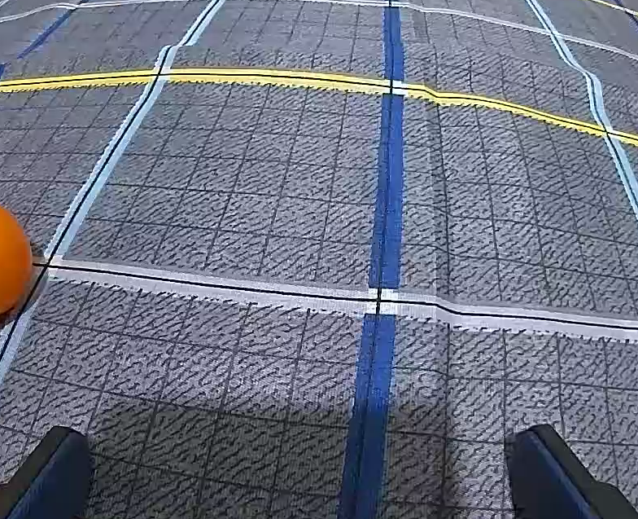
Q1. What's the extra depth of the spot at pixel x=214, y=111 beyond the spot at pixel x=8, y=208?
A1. around 1.4 inches

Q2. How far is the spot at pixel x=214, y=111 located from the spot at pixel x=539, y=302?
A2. around 5.5 inches

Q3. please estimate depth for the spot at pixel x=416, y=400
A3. around 4.6 inches

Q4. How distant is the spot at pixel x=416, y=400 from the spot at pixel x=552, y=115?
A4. around 6.1 inches

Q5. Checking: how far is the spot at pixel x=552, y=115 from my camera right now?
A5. around 7.9 inches

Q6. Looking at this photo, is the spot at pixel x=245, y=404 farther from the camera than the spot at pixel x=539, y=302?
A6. no

